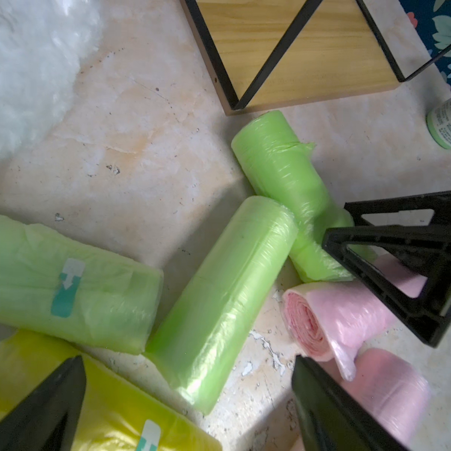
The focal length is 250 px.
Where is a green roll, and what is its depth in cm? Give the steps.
Location: (282, 172)
Opposite edges: (257, 118), (345, 280)
Size in pixels = √((345 - 257)² + (280 - 118)²) = 184 px
True size ≈ 13.7 cm
Distance from the camera = focal length · true size / size in pixels = 250 · 13.7 / 184 = 18.6 cm
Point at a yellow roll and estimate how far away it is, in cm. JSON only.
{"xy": [118, 413], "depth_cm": 12.7}
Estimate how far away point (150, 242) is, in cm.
19.9
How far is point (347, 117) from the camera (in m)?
0.316
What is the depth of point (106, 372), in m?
0.143
